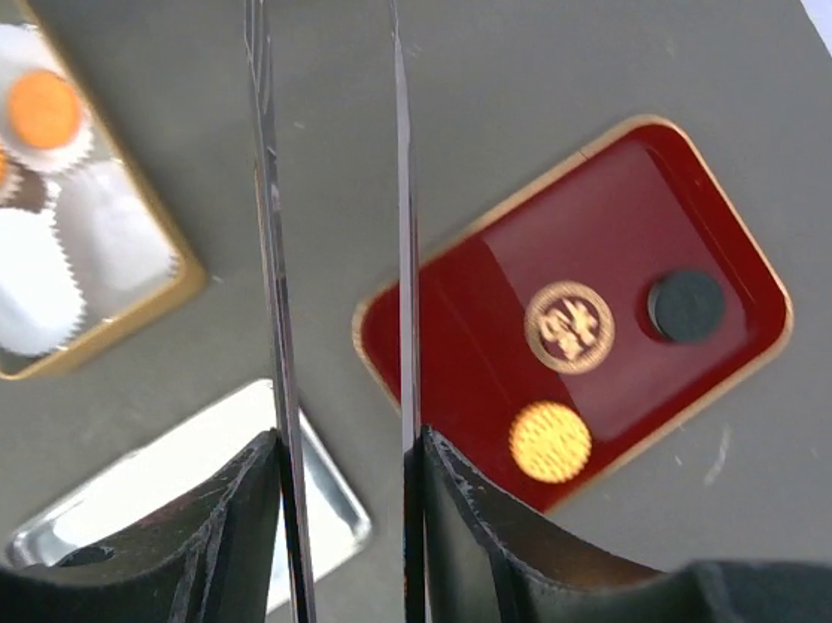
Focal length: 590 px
Prompt: Imagine looking back at the camera from the far side of the scene. Would the dotted orange cookie at (549, 432) be on your left or right compared to the smooth orange cookie at (45, 111)?
Response: left

Prompt: If you reflected this image in a mirror held along its bottom edge, would the reflection show the dotted orange cookie at (549, 432) to the right or left of the smooth orange cookie at (45, 111)?
Response: right

Prompt: Were the photo printed and hung upside down on a wall, which of the dotted orange cookie at (549, 432) or the smooth orange cookie at (45, 111) would be seen nearer the floor?
Response: the smooth orange cookie

